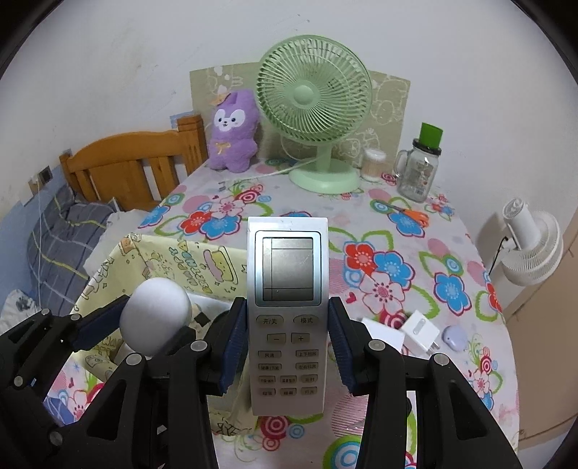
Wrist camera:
1. How much distance separates the camera from the spot at pixel 283,98?
Approximately 32.0 centimetres.
2. Looking at this photo, what's the depth of the spot at pixel 362,312?
26.3 centimetres, roughly.
3. Which is closer to where the photo was taken from, the spot at pixel 312,174 or the spot at pixel 223,273?
Closer: the spot at pixel 223,273
4. depth check: the spot at pixel 149,318 vs the spot at pixel 284,133, which is farther
I'd go with the spot at pixel 284,133.
5. Please report the distance between the lens and the spot at pixel 335,199.
About 45.0 centimetres.
6. Roughly how far is the spot at pixel 284,133 from the spot at pixel 283,98 in the actual scene?
approx 8.0 centimetres
